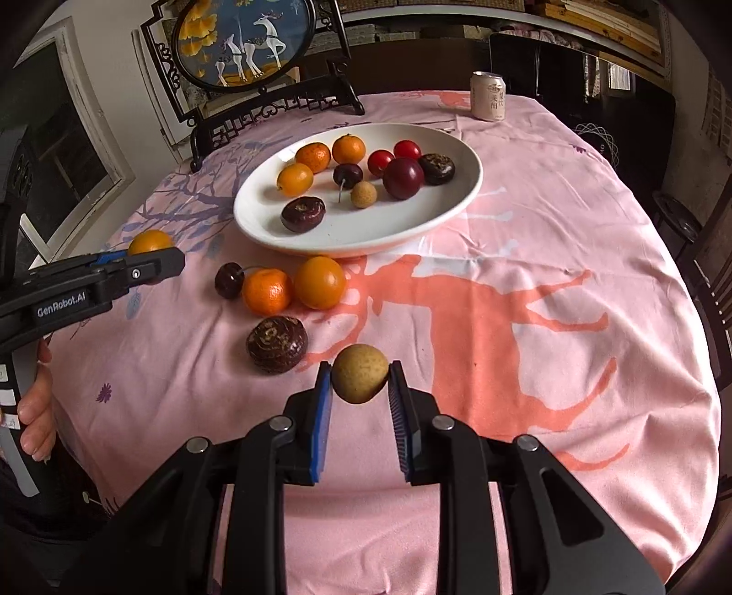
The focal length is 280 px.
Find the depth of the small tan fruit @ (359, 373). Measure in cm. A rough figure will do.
around 11 cm
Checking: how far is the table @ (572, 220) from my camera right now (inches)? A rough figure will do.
around 8 in
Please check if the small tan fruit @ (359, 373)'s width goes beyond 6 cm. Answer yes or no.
no
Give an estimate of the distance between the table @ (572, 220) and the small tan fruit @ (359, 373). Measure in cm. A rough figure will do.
around 25 cm
